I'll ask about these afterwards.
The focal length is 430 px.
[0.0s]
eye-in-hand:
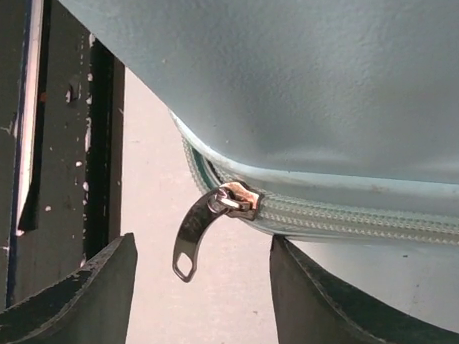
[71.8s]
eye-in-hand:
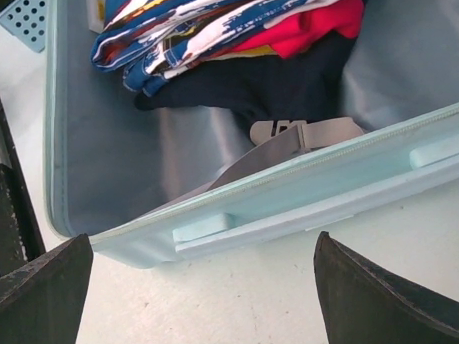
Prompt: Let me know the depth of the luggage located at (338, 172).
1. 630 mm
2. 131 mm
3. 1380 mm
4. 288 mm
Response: 4

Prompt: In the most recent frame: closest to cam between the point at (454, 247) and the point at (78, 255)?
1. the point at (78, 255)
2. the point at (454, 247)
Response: 1

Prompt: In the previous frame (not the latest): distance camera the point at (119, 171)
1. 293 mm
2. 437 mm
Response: 1

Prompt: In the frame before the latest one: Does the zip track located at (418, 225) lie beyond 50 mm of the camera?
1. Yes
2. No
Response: 1

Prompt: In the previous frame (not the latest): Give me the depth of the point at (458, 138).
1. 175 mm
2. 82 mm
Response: 2

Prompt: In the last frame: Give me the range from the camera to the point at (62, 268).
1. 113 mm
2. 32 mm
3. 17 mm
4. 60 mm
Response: 1

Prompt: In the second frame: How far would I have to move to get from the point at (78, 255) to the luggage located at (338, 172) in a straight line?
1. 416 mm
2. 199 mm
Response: 2

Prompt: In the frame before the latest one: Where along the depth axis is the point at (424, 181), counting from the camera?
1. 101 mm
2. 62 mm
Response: 1

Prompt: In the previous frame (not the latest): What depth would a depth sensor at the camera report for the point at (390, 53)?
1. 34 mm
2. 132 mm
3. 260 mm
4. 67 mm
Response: 4

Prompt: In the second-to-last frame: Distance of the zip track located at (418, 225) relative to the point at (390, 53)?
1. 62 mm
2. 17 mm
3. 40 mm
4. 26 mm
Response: 1

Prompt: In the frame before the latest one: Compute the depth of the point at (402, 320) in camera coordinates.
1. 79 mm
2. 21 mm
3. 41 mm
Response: 1

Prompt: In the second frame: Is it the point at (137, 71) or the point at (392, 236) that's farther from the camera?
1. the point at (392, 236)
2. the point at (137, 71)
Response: 2

